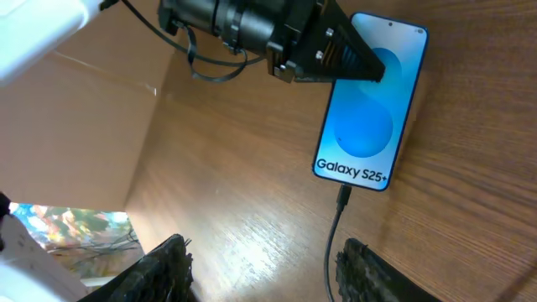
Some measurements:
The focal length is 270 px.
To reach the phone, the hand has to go right.
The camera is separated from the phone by 25.2 cm.
